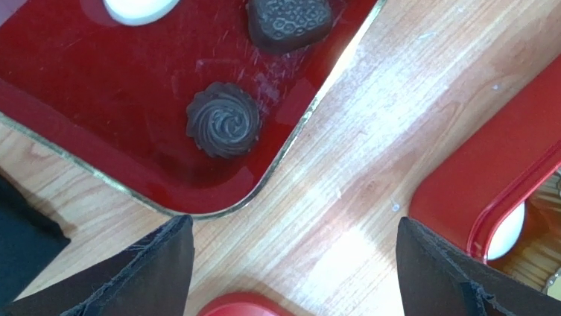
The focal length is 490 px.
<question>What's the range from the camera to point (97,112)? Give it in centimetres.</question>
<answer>19.1</answer>
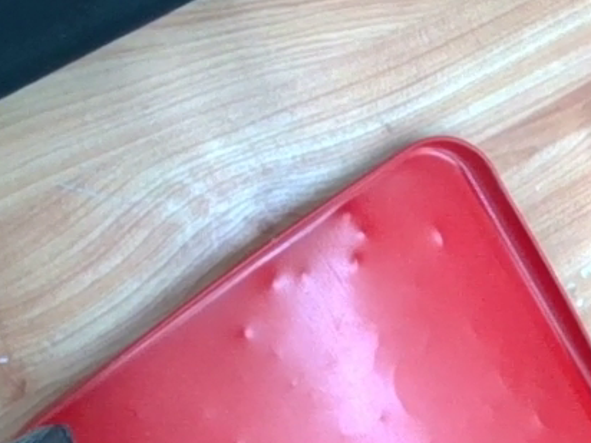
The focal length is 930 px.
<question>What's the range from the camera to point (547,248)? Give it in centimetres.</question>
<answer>33.2</answer>
